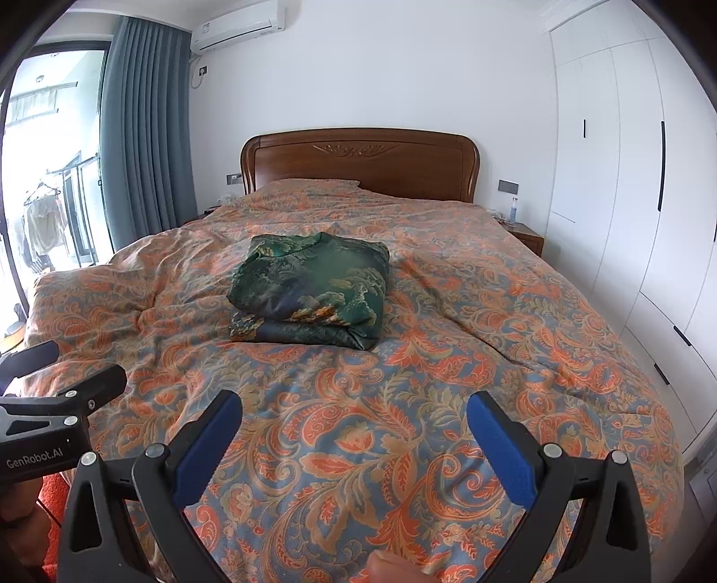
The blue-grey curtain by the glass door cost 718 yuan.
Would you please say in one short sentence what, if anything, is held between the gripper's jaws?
The gripper is not holding anything between its jaws.
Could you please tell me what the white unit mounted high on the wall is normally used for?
Cooling or heating the room
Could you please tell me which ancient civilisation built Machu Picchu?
The Inca civilisation
Pixel (x=270, y=94) and the orange paisley quilt at (x=448, y=359): which of them is farther from the lens? Format: JSON
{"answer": "pixel (x=270, y=94)"}
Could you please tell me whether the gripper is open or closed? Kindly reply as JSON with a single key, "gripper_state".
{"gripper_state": "open"}
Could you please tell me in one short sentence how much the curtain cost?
The curtain cost 718 yuan.
